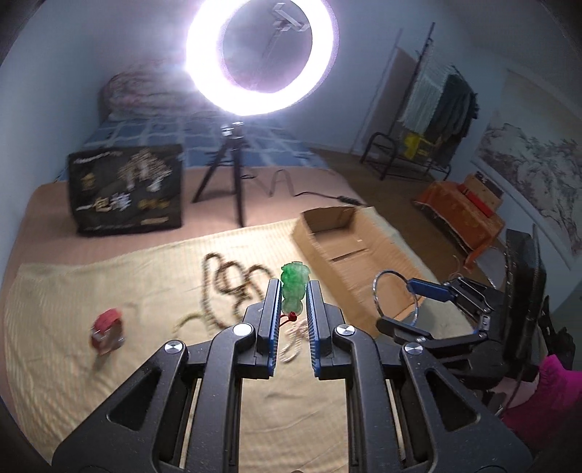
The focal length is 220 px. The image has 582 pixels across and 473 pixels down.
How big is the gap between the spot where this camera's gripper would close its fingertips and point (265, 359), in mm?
63

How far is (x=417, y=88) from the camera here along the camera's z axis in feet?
4.77

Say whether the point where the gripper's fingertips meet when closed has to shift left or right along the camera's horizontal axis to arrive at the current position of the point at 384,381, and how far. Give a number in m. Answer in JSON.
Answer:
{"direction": "right", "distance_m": 0.028}

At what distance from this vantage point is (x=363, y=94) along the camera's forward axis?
1.78 meters

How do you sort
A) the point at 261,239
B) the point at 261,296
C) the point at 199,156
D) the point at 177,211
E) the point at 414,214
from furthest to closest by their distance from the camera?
the point at 414,214, the point at 199,156, the point at 261,239, the point at 177,211, the point at 261,296

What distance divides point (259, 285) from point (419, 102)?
2.13m

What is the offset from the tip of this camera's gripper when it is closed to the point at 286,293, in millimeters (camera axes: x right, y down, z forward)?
(-2, -1, -13)

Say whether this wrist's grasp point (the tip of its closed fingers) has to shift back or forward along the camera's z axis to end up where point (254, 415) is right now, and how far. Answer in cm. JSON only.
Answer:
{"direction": "forward", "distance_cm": 6.4}

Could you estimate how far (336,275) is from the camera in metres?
0.33

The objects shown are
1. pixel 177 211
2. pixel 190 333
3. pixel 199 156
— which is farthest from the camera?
pixel 199 156

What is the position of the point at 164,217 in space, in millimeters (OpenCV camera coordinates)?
(-229, -23, 360)

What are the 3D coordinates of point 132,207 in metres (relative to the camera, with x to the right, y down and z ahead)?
(-0.281, -0.039, 0.324)

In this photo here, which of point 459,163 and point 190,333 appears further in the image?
point 459,163

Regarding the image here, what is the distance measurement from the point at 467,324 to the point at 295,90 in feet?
2.19

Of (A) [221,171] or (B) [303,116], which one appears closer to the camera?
(A) [221,171]

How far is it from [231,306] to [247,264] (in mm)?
86

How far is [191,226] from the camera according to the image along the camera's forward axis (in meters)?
0.40

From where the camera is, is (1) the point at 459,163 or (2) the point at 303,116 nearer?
(2) the point at 303,116

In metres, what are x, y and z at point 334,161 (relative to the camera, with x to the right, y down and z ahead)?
(0.375, -0.596, 1.885)

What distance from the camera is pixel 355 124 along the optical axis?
6.564 ft

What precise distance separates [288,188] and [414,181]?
217.7cm

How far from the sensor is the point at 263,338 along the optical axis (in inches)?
2.93

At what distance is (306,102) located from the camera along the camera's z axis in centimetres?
166.1

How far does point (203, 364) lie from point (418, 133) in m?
2.44

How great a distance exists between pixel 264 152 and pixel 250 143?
0.295 ft

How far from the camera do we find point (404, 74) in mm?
1711

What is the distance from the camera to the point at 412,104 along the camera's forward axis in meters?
1.56
